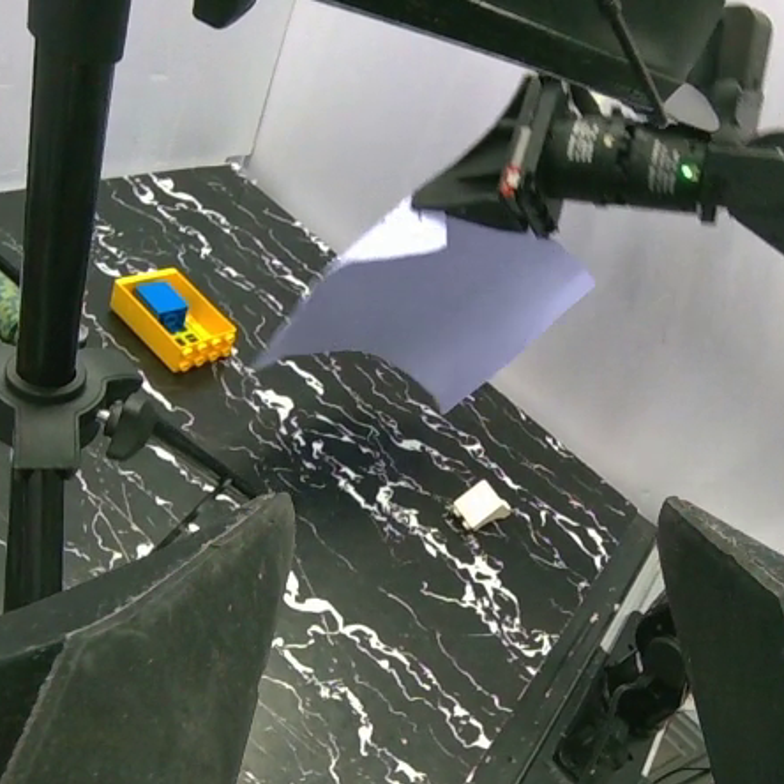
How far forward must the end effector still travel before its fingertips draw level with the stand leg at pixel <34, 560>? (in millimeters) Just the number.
45
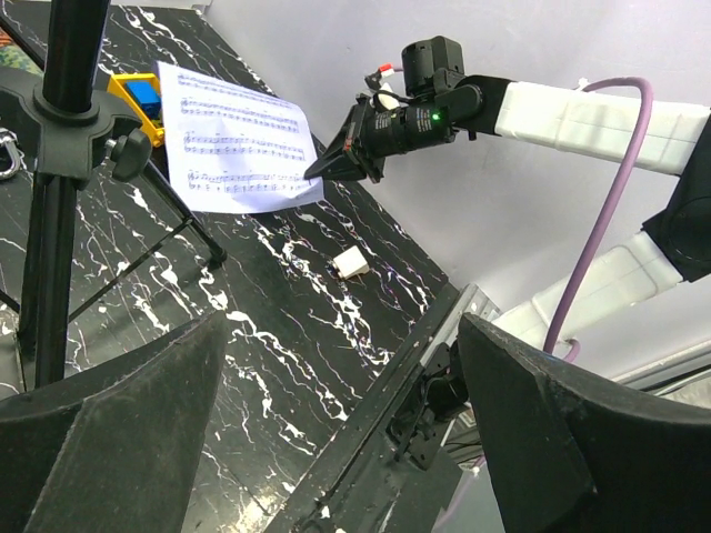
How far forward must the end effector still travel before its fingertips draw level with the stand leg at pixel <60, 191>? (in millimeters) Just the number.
74
